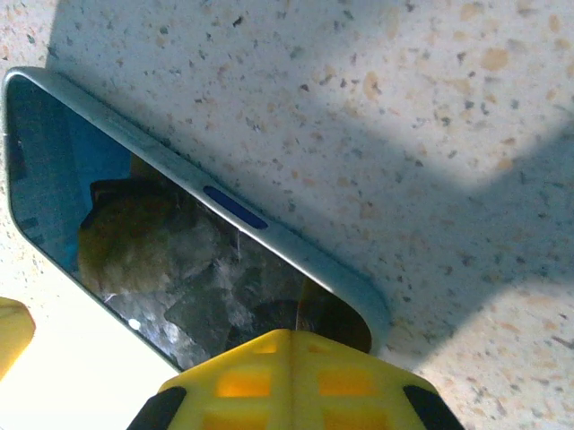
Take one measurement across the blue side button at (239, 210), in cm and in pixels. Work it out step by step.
True size ~ 2.1 cm
Edge pixels: (204, 187), (265, 228)
Size in the image = sqrt((265 - 204)**2 + (228 - 187)**2) = 73 px
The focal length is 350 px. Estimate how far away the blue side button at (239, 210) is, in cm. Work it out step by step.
Depth = focal length * true size / size in the image = 350 * 2.1 / 73 = 10.1 cm
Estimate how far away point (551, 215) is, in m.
0.071
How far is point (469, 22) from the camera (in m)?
0.067
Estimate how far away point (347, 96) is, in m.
0.082
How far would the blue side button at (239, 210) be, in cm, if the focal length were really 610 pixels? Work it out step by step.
Depth = focal length * true size / size in the image = 610 * 2.1 / 73 = 17.5 cm
